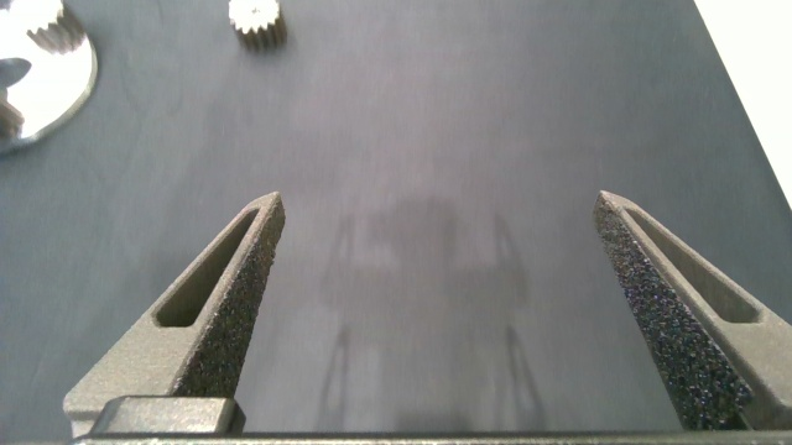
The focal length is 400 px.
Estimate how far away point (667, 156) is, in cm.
30.0
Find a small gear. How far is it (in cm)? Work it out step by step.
Pixel: (262, 35)
Endpoints: (232, 25), (285, 25)
Apparent size = 285 - 232 = 53 px
Real size ≈ 4.3 cm
Depth = focal length × real size / apparent size = 400 × 4.3 / 53 = 32.5 cm
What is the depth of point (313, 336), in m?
0.25
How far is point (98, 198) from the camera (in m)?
0.29
